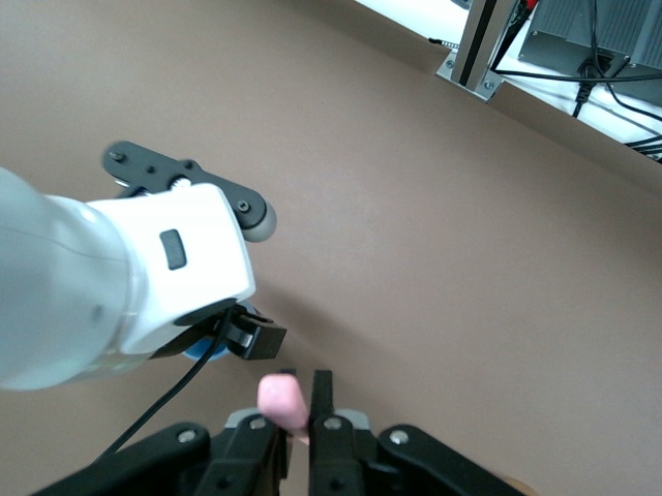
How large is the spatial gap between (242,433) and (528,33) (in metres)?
0.582

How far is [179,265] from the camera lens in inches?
7.57

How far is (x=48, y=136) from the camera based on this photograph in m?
0.611

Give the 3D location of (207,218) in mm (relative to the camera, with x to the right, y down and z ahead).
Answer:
(-64, -16, 204)

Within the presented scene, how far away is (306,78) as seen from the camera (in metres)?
0.575

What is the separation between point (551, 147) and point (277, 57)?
402mm

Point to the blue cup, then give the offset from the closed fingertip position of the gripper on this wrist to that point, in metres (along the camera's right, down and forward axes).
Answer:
(197,352), offset (-0.084, 0.012, 0.112)

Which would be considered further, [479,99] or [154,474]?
[479,99]

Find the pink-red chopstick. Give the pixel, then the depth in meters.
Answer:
(281,400), 0.121 meters

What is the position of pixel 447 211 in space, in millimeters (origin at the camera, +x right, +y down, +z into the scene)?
(148, -50, 520)

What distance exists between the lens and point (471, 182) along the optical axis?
0.522 meters

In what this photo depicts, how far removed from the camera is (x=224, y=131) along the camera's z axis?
22.71 inches

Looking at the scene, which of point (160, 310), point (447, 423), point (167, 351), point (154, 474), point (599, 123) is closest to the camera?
point (154, 474)

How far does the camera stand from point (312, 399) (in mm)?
136

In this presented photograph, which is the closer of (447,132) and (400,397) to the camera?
(400,397)

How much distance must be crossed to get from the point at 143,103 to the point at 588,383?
28.02 inches

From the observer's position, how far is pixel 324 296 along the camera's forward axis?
52.1cm

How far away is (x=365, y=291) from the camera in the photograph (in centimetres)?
51.5

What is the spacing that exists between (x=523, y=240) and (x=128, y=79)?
2.032ft
